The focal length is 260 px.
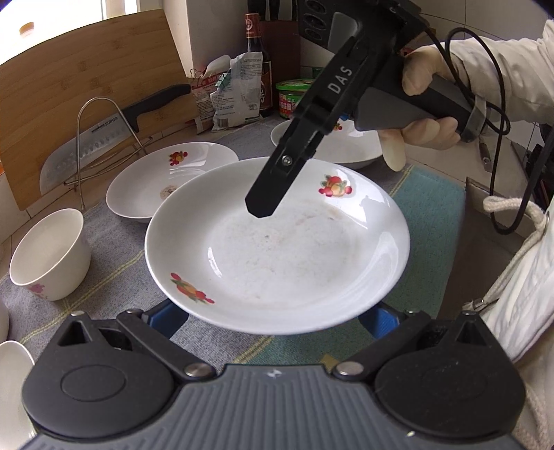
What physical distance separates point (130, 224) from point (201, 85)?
1.136ft

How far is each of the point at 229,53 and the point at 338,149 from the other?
367mm

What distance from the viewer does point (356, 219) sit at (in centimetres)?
18.8

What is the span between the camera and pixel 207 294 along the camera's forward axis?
0.142 meters

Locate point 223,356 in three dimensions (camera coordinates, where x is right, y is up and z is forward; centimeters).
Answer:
(-3.6, -8.9, 16.8)

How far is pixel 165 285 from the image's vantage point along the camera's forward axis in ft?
0.396

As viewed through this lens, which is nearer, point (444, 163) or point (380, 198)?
point (380, 198)

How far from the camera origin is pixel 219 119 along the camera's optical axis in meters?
0.471

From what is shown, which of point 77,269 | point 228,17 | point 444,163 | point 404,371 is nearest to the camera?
point 404,371

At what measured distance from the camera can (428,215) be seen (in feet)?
0.918

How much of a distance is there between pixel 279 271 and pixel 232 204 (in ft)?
0.251

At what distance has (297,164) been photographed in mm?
123

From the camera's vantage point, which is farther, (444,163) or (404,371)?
(444,163)

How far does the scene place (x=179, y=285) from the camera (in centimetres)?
13.2

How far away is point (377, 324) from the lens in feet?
0.358

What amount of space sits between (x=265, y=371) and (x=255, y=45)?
0.567 meters

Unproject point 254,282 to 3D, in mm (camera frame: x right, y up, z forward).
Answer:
(-12, -31, 157)

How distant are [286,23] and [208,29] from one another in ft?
0.574

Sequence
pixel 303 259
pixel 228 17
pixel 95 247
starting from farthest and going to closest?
1. pixel 228 17
2. pixel 95 247
3. pixel 303 259

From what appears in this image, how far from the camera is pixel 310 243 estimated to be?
0.593 feet

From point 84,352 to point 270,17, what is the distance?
2.322 ft

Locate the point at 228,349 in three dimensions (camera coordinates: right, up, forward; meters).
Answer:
(-0.033, -0.085, 0.172)

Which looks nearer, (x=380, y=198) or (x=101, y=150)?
(x=380, y=198)
